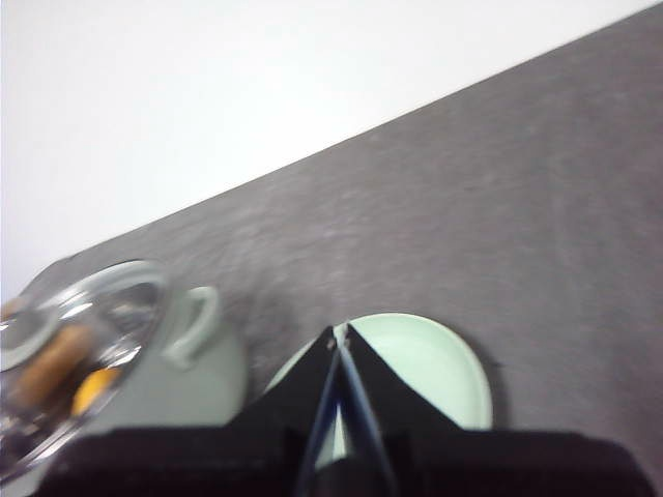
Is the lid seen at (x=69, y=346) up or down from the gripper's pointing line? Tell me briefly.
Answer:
You'd move down.
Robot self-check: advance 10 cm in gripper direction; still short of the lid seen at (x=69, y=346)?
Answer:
Yes
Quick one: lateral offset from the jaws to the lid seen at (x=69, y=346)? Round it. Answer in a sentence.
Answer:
The TCP must translate sideways to align with the lid seen at (x=69, y=346), by 27 cm to the left.
